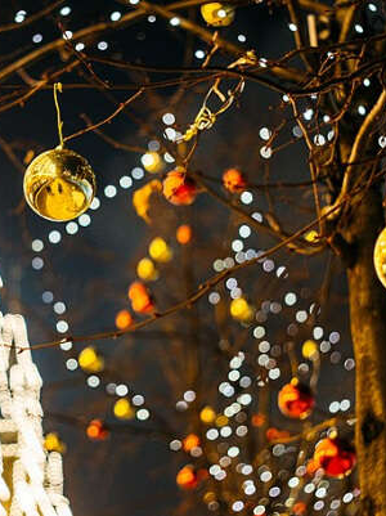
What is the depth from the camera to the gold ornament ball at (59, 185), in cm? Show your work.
Opposite edges: (59, 147), (59, 222)
True size parallel to the image plane ≈ 28.8 cm
Size in pixels = 222 − 147 = 75 px
Focal length ≈ 970 px
Distance = focal length × true size ÷ size in pixels = 970 × 28.8 ÷ 75 = 372.5 cm
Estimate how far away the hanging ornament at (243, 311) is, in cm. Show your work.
Opposite edges: (241, 297), (241, 322)
True size parallel to the image plane ≈ 16.2 cm
Size in pixels = 322 − 297 = 25 px
Distance = focal length × true size ÷ size in pixels = 970 × 16.2 ÷ 25 = 628.6 cm
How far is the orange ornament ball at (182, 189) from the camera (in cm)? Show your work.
Opposite edges: (180, 168), (180, 205)
True size parallel to the image plane ≈ 18.0 cm
Size in pixels = 205 − 168 = 37 px
Distance = focal length × true size ÷ size in pixels = 970 × 18.0 ÷ 37 = 471.9 cm
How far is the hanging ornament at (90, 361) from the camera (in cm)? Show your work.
Opposite edges: (90, 346), (90, 373)
True size parallel to the image plane ≈ 20.5 cm
Size in pixels = 373 − 346 = 27 px
Distance = focal length × true size ÷ size in pixels = 970 × 20.5 ÷ 27 = 736.5 cm
